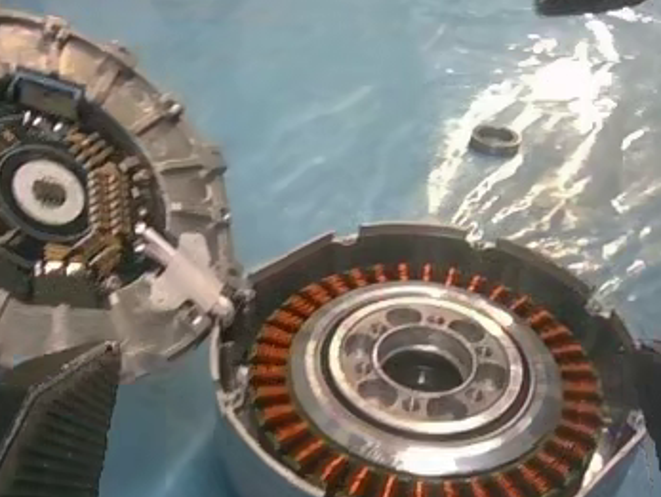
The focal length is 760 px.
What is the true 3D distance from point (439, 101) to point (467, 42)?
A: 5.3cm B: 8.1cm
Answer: B
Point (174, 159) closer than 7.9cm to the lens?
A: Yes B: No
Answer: B
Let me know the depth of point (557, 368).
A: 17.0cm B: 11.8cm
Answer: A
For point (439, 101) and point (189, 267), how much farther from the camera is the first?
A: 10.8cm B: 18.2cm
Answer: B
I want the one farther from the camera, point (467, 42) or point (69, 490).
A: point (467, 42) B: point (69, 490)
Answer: A
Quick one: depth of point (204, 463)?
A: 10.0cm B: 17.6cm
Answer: B
